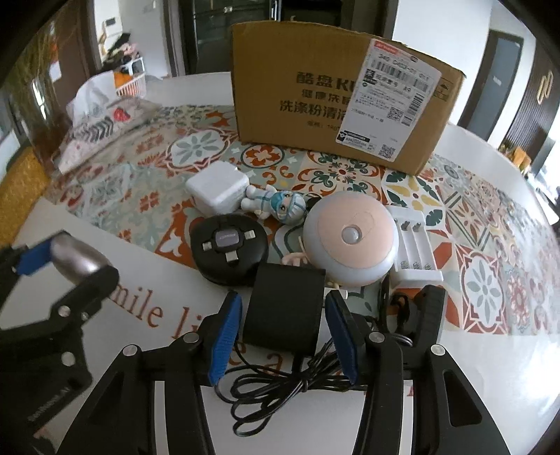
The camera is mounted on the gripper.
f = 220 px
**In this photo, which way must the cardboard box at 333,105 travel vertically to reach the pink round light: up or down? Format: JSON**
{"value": "down"}

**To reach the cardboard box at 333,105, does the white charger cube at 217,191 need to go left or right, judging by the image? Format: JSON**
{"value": "right"}

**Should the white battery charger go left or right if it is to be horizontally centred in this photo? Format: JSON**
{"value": "left"}

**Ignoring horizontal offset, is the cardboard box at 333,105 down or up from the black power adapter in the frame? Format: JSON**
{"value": "up"}

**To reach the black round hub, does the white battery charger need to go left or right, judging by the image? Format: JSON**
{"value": "left"}

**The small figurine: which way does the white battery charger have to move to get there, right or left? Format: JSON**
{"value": "left"}

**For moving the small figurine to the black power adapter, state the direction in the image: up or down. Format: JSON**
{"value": "down"}

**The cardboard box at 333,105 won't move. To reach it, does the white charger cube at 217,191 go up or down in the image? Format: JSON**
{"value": "up"}

